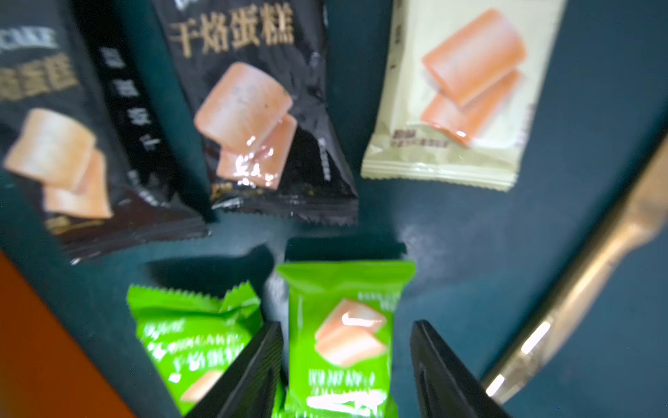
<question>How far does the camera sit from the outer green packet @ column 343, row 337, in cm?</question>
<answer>I'd estimate 9.4 centimetres.</answer>
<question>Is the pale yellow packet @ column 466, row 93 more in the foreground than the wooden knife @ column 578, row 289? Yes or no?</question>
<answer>yes</answer>
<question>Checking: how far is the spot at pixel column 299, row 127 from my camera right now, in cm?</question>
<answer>6.6 centimetres or so.</answer>
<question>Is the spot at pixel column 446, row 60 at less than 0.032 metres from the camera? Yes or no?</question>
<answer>no</answer>
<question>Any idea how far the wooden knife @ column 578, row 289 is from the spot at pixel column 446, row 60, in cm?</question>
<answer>I get 11.1 centimetres.</answer>
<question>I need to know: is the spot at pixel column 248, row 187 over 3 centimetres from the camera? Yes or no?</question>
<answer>yes</answer>
